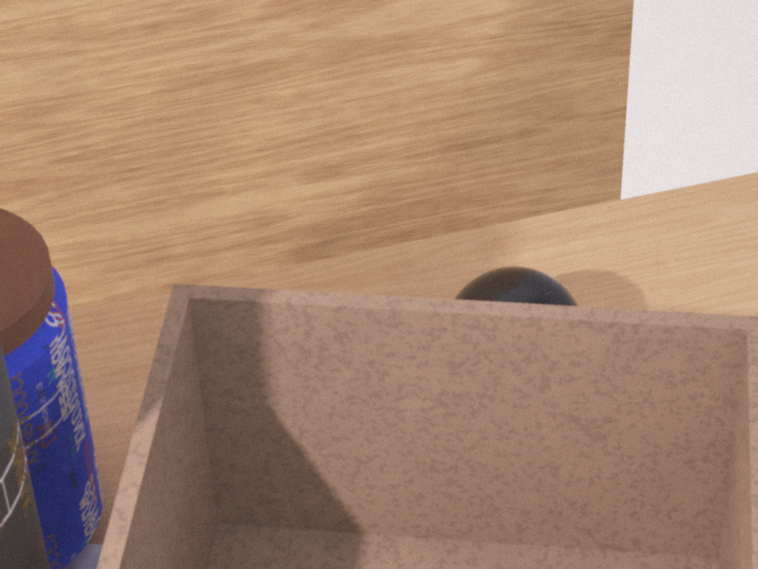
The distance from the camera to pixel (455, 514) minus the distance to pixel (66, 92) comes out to -36.4 cm.
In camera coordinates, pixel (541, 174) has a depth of 126.1 cm.
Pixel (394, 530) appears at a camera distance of 77.6 cm.
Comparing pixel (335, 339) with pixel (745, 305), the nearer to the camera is pixel (335, 339).
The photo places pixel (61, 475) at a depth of 74.0 cm.
